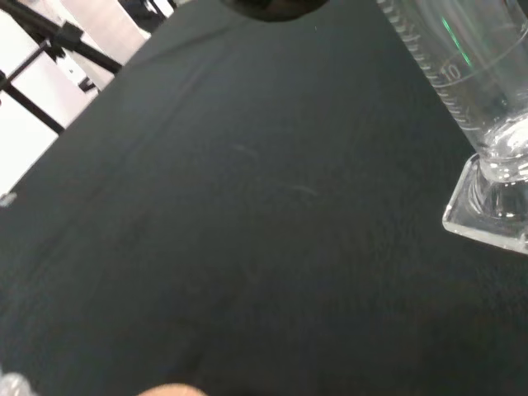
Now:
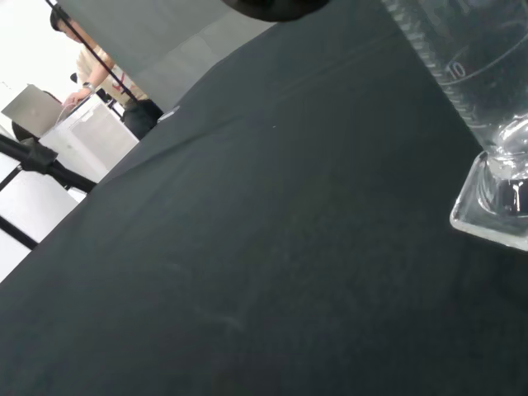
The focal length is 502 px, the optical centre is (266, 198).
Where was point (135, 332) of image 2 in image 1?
[213, 190]
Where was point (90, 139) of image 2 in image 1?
[81, 12]
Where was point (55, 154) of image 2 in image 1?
[81, 33]
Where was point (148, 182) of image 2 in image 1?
[185, 67]
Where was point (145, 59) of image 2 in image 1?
out of view
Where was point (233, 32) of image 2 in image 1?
out of view
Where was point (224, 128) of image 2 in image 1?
[260, 19]
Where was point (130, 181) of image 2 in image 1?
[164, 64]
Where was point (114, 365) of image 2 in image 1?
[200, 212]
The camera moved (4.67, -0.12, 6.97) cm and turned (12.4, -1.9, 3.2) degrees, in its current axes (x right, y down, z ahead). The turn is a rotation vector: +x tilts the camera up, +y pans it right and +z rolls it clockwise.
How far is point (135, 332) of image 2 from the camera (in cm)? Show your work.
In image 1: (213, 190)
Lens distortion: small
Without the rotation = (213, 190) rotated by (-12.4, 1.9, -3.2) degrees = (232, 302)
Parallax in x = 232 − 135 = 97 px
Pixels from centre = 232 − 266 = -34 px
Depth = (focal length × move right − pixels from centre × move ahead) ÷ parallax = (502 × 4.67 − (-34) × 6.97) ÷ 97 = (2344.34 − (-236.98)) ÷ 97 = 2581.32 ÷ 97 = 26.6 cm
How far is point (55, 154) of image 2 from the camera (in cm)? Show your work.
In image 1: (81, 33)
Lens distortion: small
Without the rotation = (81, 33) rotated by (-12.4, 1.9, -3.2) degrees = (102, 158)
Parallax in x = 102 − 55 = 47 px
Pixels from centre = 102 − 266 = -164 px
Depth = (focal length × move right − pixels from centre × move ahead) ÷ parallax = (502 × 4.67 − (-164) × 6.97) ÷ 47 = (2344.34 − (-1143.08)) ÷ 47 = 3487.42 ÷ 47 = 74.2 cm
